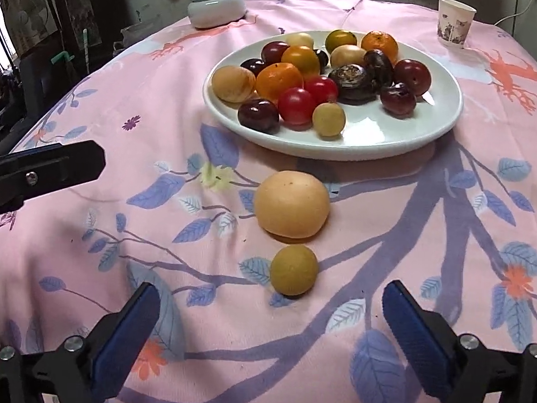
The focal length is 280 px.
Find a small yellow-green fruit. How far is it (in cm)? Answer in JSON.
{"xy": [294, 270], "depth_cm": 13.8}
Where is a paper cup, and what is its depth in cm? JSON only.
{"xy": [454, 22], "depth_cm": 31.3}
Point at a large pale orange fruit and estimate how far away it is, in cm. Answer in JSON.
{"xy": [292, 203], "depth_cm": 15.5}
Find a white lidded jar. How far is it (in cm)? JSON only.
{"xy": [216, 6], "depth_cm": 48.7}
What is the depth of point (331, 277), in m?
0.15
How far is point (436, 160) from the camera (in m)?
0.20
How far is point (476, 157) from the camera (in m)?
0.19
